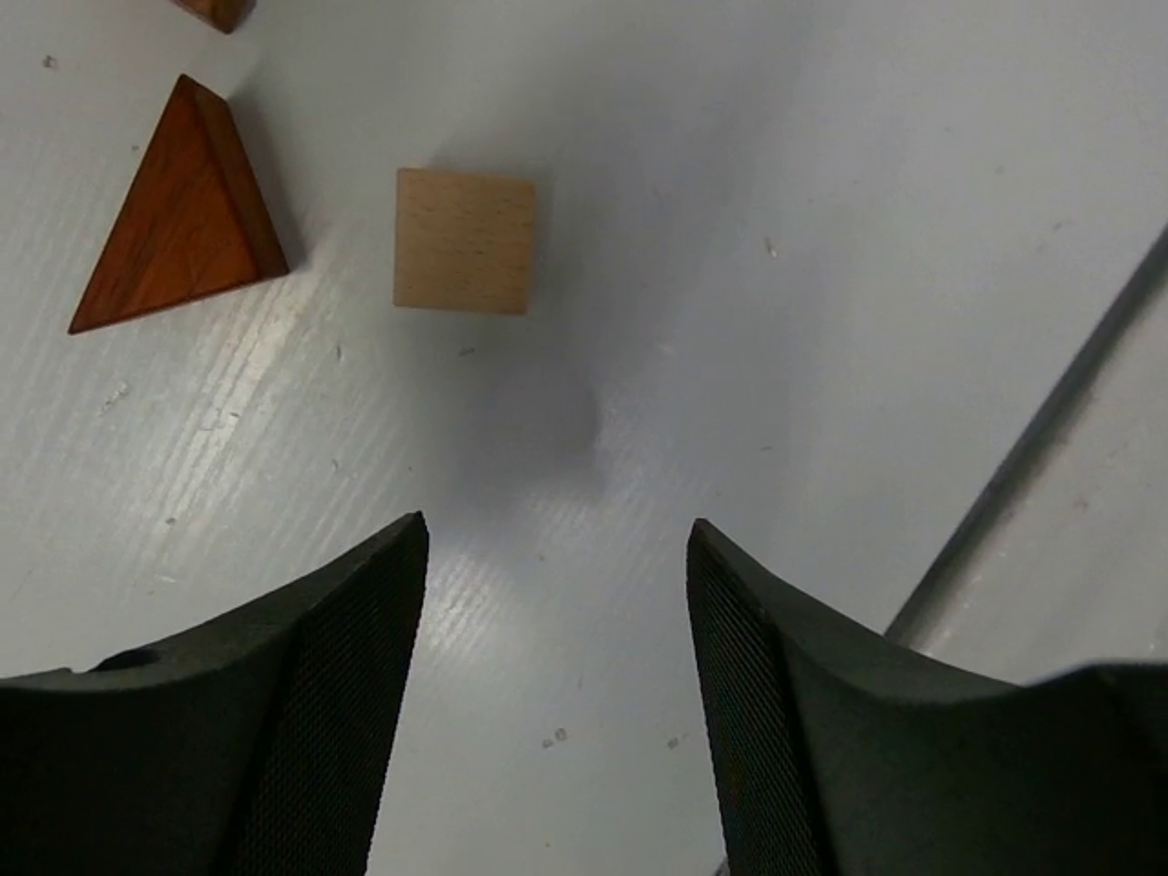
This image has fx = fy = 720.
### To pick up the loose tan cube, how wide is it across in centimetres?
My estimate is 3.0 centimetres.

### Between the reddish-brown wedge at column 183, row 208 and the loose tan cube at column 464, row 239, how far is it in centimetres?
~5.7 centimetres

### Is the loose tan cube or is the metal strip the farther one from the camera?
The more distant is the metal strip.

